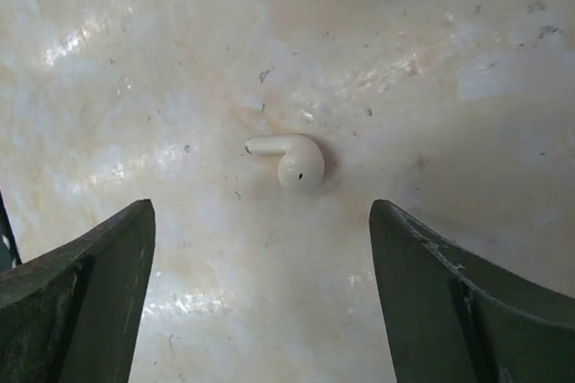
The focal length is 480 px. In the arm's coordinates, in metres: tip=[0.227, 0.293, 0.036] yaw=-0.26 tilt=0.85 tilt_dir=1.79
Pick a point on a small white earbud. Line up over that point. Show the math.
Small white earbud: pixel (303, 161)
Spot straight below the gripper: (292, 191)
Error right in the picture: about 0.005 m
Error up in the picture: about 0.011 m
Picture right, in the arm's axes = (cos(yaw), sin(yaw)) = (cos(-0.26), sin(-0.26)) = (0.966, -0.257)
Picture up, in the arm's axes = (-sin(yaw), cos(yaw)) = (0.257, 0.966)
Move = error right * picture right + error up * picture up = 0.005 * (0.966, -0.257) + 0.011 * (0.257, 0.966) = (0.008, 0.009) m
New position = tip + move = (0.227, 0.293) + (0.008, 0.009) = (0.235, 0.302) m
Length of the move = sqrt(0.008^2 + 0.009^2) = 0.012 m
Lined up already (within 0.02 m)? 0.012 < 0.02, so yes
